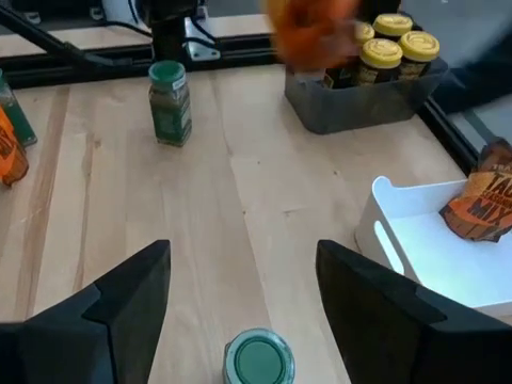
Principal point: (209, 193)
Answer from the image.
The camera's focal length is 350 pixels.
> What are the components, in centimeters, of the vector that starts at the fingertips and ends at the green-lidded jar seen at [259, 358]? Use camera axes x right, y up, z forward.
(2.1, -8.8, 11.2)
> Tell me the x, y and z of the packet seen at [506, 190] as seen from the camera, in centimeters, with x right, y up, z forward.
(29.1, 0.3, 33.7)
